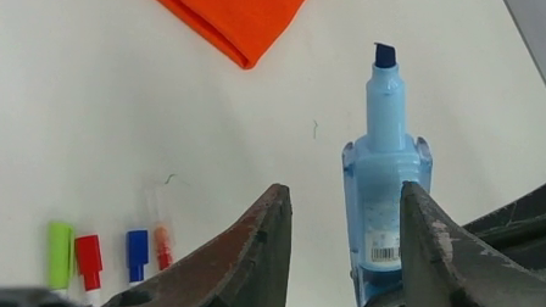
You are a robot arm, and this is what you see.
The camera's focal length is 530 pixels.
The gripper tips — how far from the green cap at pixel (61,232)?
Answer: 0.256 m.
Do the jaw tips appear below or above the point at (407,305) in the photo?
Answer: Above.
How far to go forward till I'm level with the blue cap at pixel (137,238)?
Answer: 0.083 m.
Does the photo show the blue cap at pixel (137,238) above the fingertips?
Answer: No.
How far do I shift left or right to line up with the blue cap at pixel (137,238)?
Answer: Left by 0.139 m.
